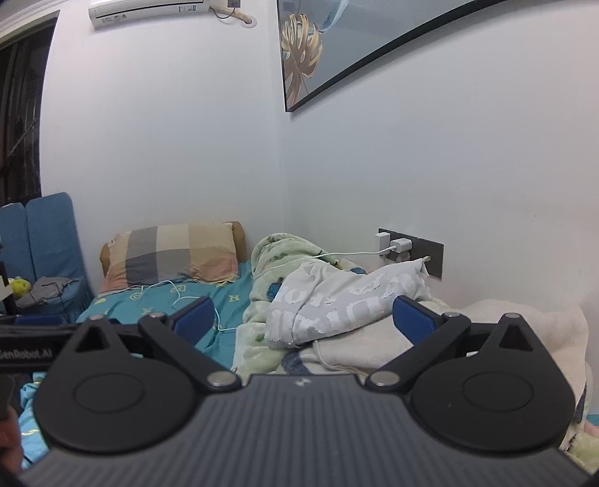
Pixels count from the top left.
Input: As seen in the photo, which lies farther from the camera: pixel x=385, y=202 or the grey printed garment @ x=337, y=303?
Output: Pixel x=385, y=202.
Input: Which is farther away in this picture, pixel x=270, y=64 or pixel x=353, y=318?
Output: Pixel x=270, y=64.
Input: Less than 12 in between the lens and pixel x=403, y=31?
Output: No.
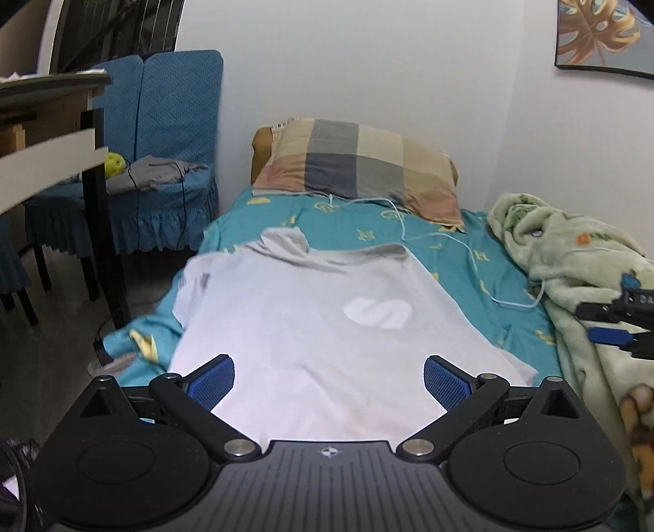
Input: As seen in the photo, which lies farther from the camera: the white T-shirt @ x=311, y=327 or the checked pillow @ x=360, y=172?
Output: The checked pillow.
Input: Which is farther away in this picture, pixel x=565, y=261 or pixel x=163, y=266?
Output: Pixel x=163, y=266.
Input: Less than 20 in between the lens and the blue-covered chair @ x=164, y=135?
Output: No.
